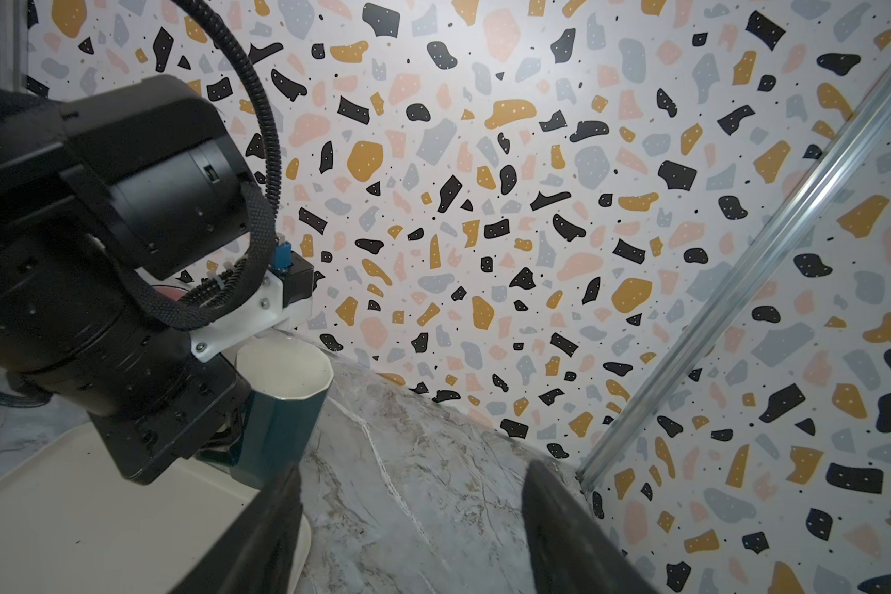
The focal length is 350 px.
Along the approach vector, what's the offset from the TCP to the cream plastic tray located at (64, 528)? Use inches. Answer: roughly 4.7 inches
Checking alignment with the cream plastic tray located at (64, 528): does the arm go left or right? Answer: left
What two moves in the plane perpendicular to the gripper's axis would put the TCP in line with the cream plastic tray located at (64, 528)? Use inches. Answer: left by 11.7 inches, then down by 8.8 inches
